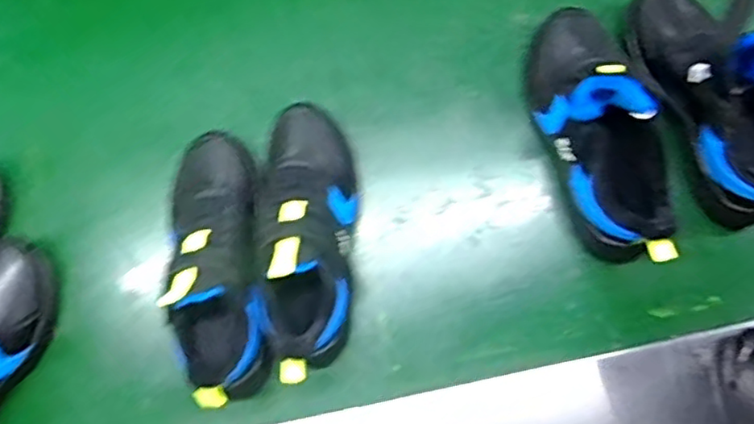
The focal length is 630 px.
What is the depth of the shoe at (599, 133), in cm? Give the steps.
Opposite edges: (557, 9), (656, 262)
Actual size across the line of sight ~ 25.9 cm
Size in pixels = sqrt((656 - 557)**2 + (262 - 9)**2) = 272 px
Depth = focal length * actual size / size in pixels = 630 * 25.9 / 272 = 60.0 cm
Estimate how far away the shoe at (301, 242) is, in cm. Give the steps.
Opposite edges: (303, 101), (303, 380)
Actual size across the line of sight ~ 27.3 cm
Size in pixels = 380 - 101 = 279 px
Depth = focal length * actual size / size in pixels = 630 * 27.3 / 279 = 61.6 cm
